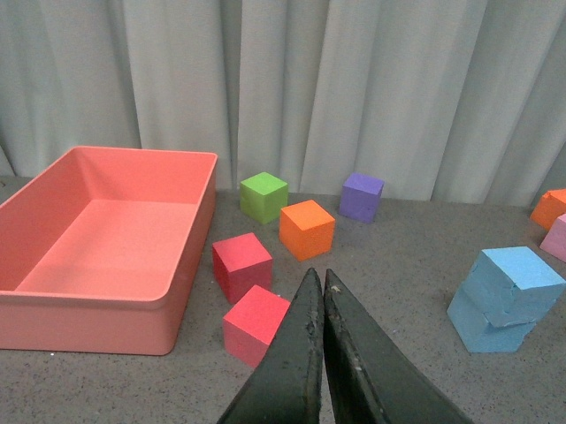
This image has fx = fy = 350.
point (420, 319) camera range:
46.0 centimeters
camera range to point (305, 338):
7.1 centimeters
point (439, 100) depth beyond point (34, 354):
22.2 centimeters
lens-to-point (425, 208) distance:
69.3 centimeters
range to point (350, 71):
57.2 centimeters
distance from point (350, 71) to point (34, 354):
57.6 centimeters
